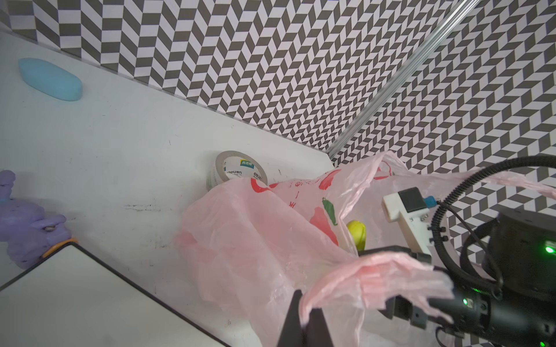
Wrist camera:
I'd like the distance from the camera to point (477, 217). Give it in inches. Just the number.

20.6

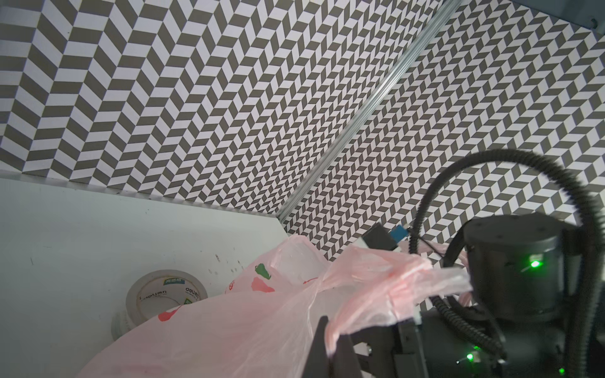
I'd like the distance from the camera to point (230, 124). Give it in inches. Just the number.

19.4

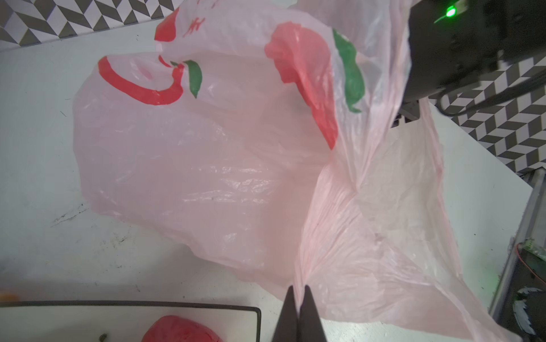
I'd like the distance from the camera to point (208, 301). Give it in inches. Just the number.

7.8

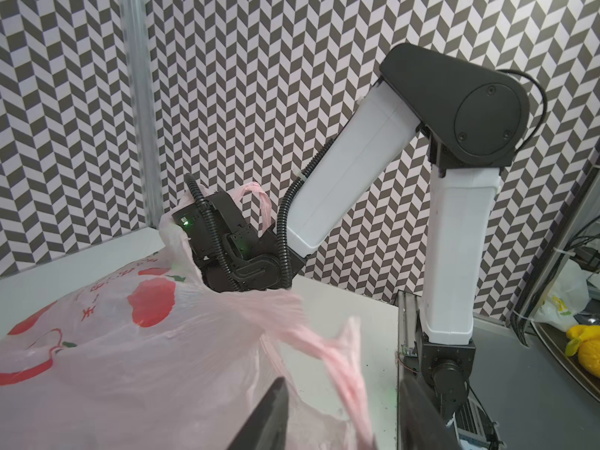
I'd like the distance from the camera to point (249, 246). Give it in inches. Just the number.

12.0

